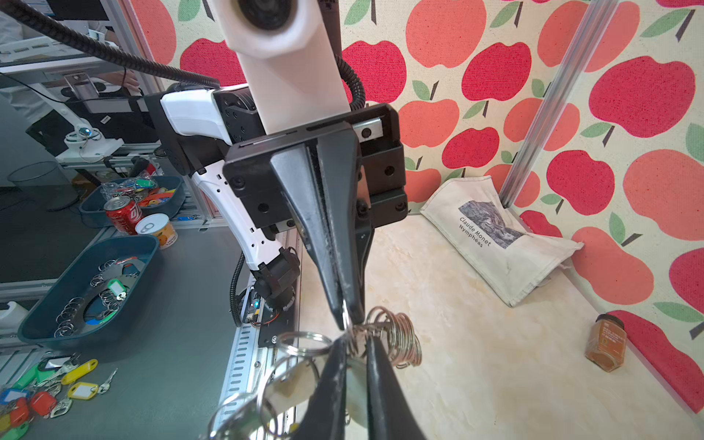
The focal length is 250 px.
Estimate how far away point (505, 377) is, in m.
0.481
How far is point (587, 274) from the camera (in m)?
0.649
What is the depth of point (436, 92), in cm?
65.5
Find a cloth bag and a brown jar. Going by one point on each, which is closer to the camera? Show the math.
Cloth bag: at (514, 257), depth ~ 60.6 cm
Brown jar: at (605, 352), depth ~ 48.1 cm
Depths: 48.1 < 60.6
Closer to the camera: brown jar
